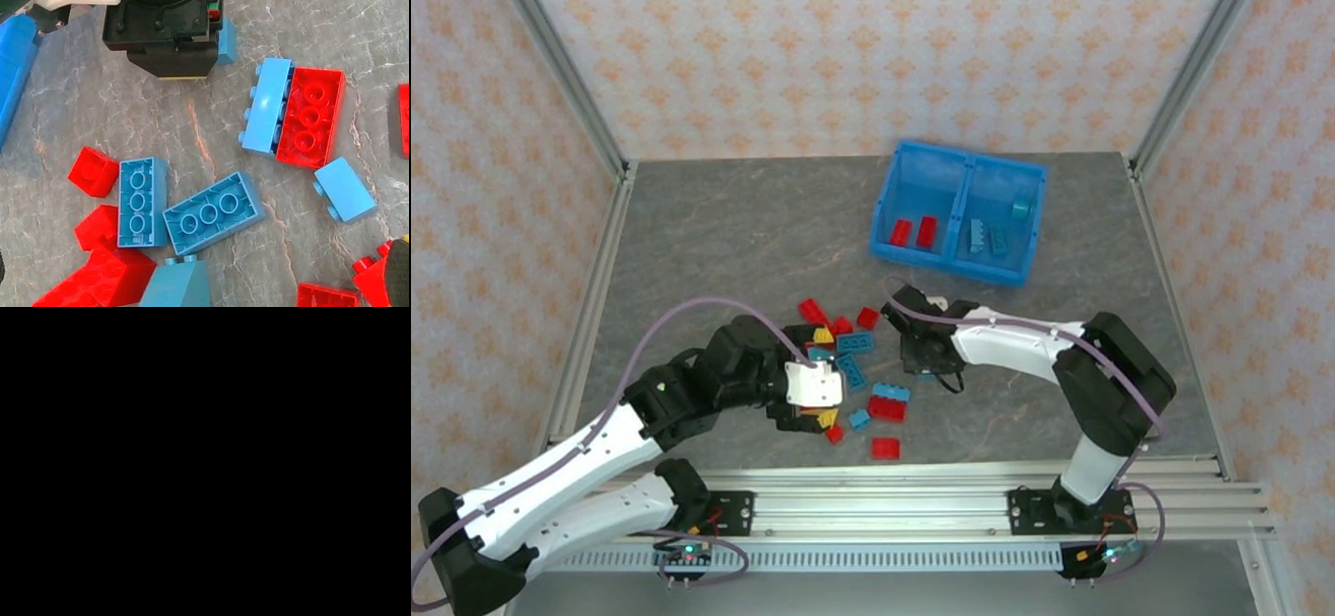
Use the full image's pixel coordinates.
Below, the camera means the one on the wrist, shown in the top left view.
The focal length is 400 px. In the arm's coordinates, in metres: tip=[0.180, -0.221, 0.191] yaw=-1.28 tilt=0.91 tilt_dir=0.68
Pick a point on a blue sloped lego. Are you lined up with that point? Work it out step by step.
Blue sloped lego: at (179, 299)
Where the gripper would land if lowered vertically: (329, 252)
Offset right in the image ~ -0.086 m
Offset up in the image ~ -0.025 m
Image right, in the arm's axes = (cos(yaw), sin(yaw)) = (cos(-1.28), sin(-1.28)) = (0.287, -0.958)
Image up, in the arm's axes = (-sin(yaw), cos(yaw)) = (0.958, 0.287)
Move = offset right * image right + offset up * image up = -0.086 * (0.287, -0.958) + (-0.025) * (0.958, 0.287) = (-0.049, 0.075) m
New position = tip + move = (0.180, -0.221) + (-0.049, 0.075) = (0.131, -0.146) m
Length of the move = sqrt((-0.049)**2 + 0.075**2) = 0.090 m
Lined up (within 0.02 m)? 0.090 >= 0.02, so no
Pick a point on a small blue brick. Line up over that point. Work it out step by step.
Small blue brick: at (345, 188)
Where the gripper would land if lowered vertically: (329, 252)
Offset right in the image ~ 0.017 m
Offset up in the image ~ 0.033 m
Image right, in the arm's axes = (cos(yaw), sin(yaw)) = (cos(-1.28), sin(-1.28)) = (0.287, -0.958)
Image up, in the arm's axes = (-sin(yaw), cos(yaw)) = (0.958, 0.287)
Move = offset right * image right + offset up * image up = 0.017 * (0.287, -0.958) + 0.033 * (0.958, 0.287) = (0.036, -0.007) m
New position = tip + move = (0.180, -0.221) + (0.036, -0.007) = (0.216, -0.228) m
Length of the move = sqrt(0.036**2 + (-0.007)**2) = 0.037 m
Already lined up (within 0.02 m)? 0.037 >= 0.02, so no
